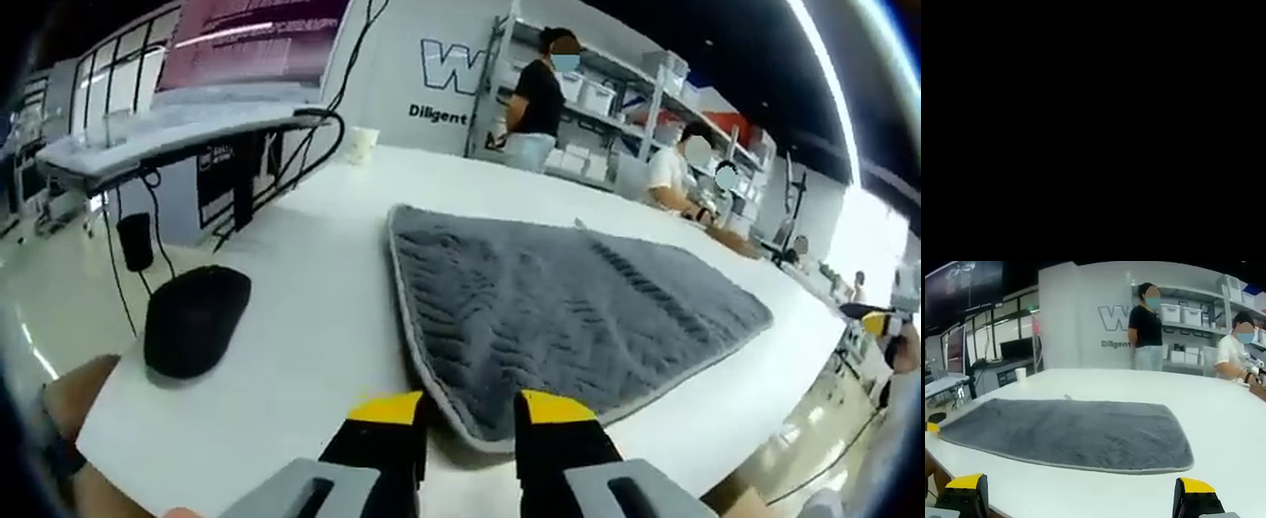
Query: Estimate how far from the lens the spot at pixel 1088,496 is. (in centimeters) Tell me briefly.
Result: Looks like 21.4 centimetres.
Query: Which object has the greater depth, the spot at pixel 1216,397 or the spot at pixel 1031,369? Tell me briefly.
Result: the spot at pixel 1031,369
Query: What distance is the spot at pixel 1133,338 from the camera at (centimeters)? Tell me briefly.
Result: Around 162.0 centimetres.
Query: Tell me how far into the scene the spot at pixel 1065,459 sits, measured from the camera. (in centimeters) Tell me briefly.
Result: Somewhere near 29.4 centimetres.
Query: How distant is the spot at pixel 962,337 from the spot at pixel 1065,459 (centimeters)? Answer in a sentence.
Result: It's about 67.9 centimetres.
